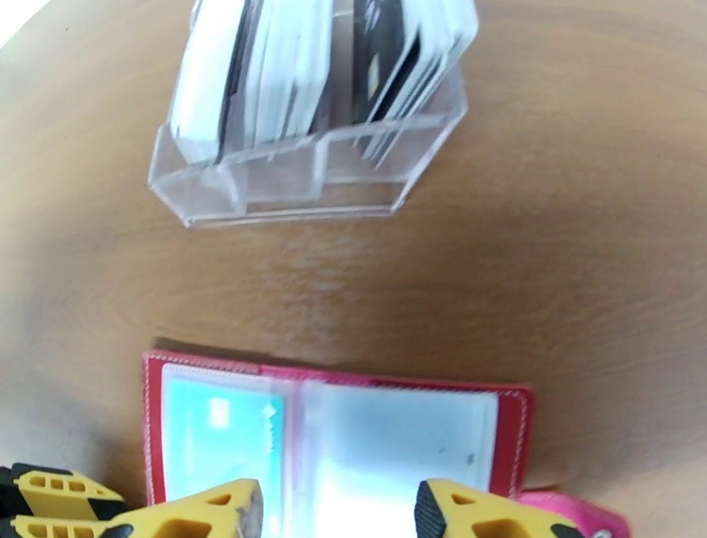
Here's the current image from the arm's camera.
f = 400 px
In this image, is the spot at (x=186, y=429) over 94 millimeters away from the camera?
Yes.
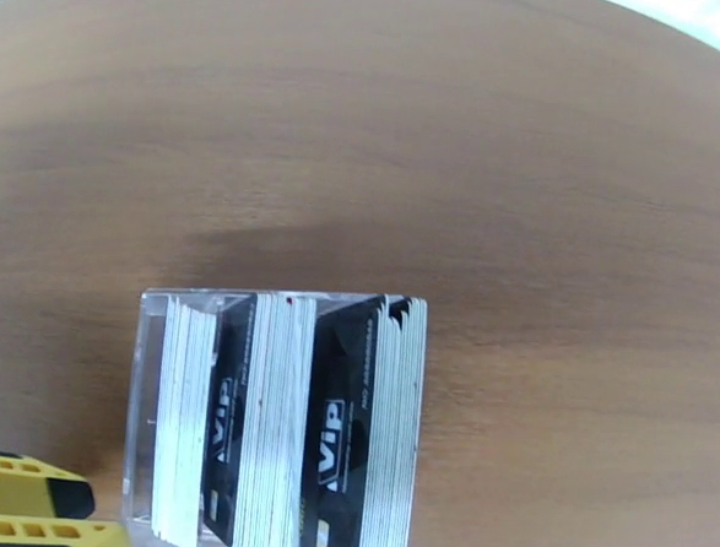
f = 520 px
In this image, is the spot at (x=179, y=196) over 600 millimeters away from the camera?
No.
